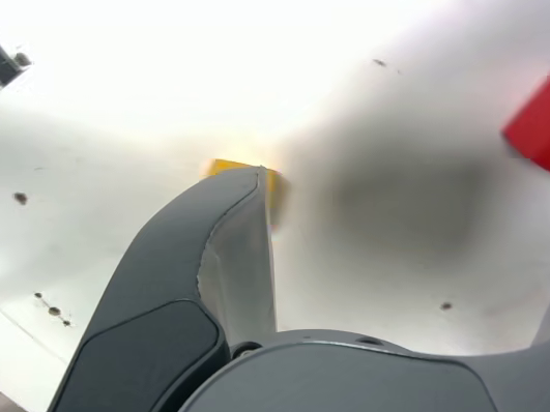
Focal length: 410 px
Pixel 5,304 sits 35.3 centimeters from the camera.
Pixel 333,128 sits 24.5 centimeters from the camera.
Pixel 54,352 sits 38.3 centimeters from the camera.
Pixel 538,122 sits 21.4 centimeters from the camera.
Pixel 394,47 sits 21.9 centimeters from the camera.
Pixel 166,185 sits 27.6 centimeters from the camera.
